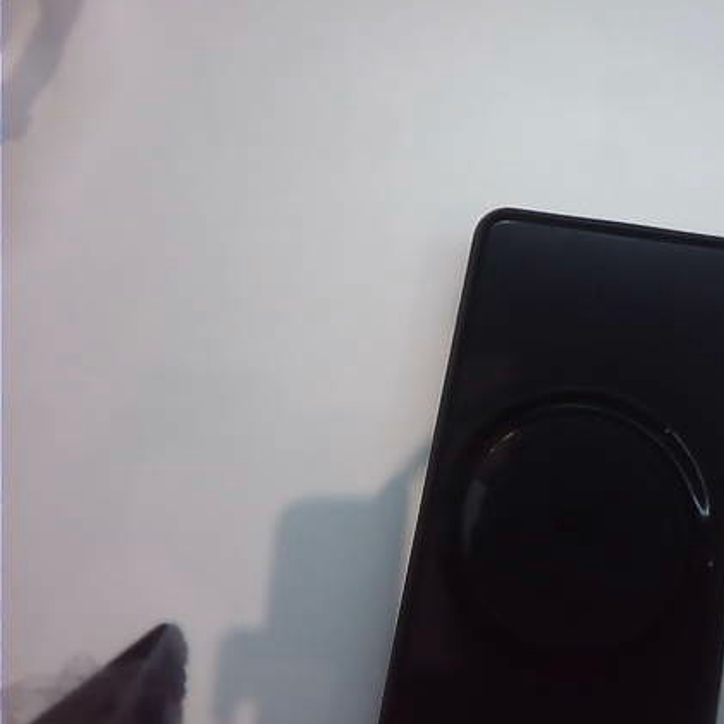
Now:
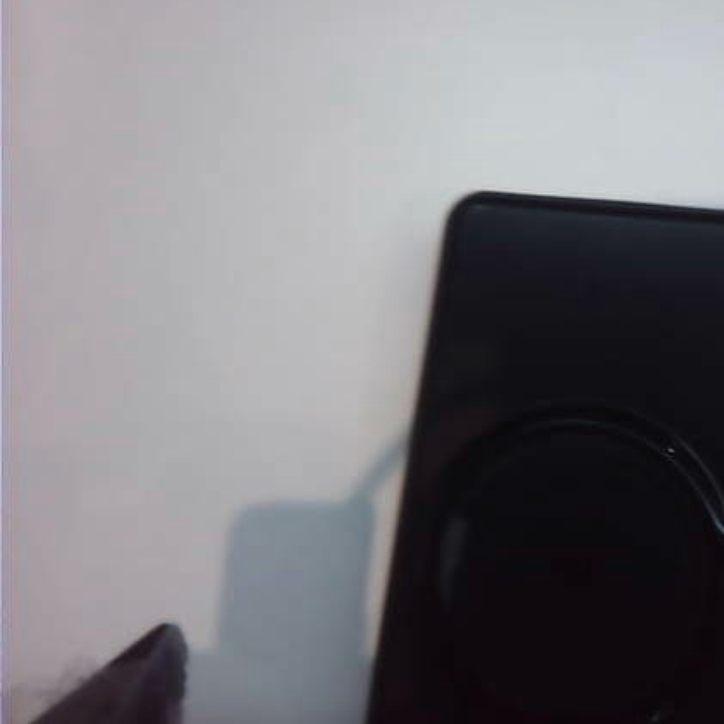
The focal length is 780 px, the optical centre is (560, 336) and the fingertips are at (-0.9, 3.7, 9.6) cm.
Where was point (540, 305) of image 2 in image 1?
[554, 307]
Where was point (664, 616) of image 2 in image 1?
[648, 576]
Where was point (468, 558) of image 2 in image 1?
[486, 519]
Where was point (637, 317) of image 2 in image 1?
[634, 321]
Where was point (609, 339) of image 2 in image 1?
[611, 338]
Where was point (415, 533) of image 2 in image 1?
[441, 502]
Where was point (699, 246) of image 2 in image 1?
[688, 265]
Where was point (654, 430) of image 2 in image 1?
[645, 416]
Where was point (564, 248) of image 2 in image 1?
[576, 260]
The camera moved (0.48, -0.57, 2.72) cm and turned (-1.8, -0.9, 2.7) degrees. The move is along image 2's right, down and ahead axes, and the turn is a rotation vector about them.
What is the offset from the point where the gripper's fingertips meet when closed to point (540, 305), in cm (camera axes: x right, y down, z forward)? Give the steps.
Same point in image 1: (554, 307)
Lens distortion: small
Without the rotation = (554, 307) rotated by (1.8, 0.9, -2.7) degrees = (564, 282)
Parallax in x = 564 − 540 = 24 px
Pixels from centre = 564 − 560 = 4 px
Depth = (focal length × move right − pixels from centre × move ahead) ÷ parallax = (780 × 0.48 − 4 × 2.72) ÷ 24 = (374.4 − 10.88) ÷ 24 = 363.52 ÷ 24 = 15.1 cm
Right of the camera = (x − centre x) × depth ÷ focal length = (540 − 560) × 15.1 ÷ 780 = -0.4 cm
Down from the camera = (y − centre y) × depth ÷ focal length = (305 − 336) × 15.1 ÷ 780 = -0.6 cm
Offset = (right, down, depth) − fingertips = (-0.4, -0.6, 15.1) − (-0.9, 3.7, 9.6) = (0.5, -4.3, 5.5) cm
Would the fingertips close on that exact spot? no
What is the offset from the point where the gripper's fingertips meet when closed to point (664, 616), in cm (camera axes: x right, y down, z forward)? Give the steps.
Same point in image 1: (648, 576)
Lens distortion: small
Without the rotation = (648, 576) rotated by (1.8, 0.9, -2.7) degrees = (670, 545)
Parallax in y = 545 − 616 = -71 px
Pixels from centre = 545 − 336 = 209 px
Depth = (focal length × move down − pixels from centre × move ahead) ÷ parallax = (780 × (-0.57) − 209 × 2.72) ÷ (-71) = (-444.6 − 568.48) ÷ (-71) = -1013.08 ÷ (-71) = 14.3 cm
Right of the camera = (x − centre x) × depth ÷ focal length = (664 − 560) × 14.3 ÷ 780 = 1.9 cm
Down from the camera = (y − centre y) × depth ÷ focal length = (616 − 336) × 14.3 ÷ 780 = 5.1 cm
Offset = (right, down, depth) − fingertips = (1.9, 5.1, 14.3) − (-0.9, 3.7, 9.6) = (2.8, 1.4, 4.7) cm
Would the fingertips close on that exact spot? no
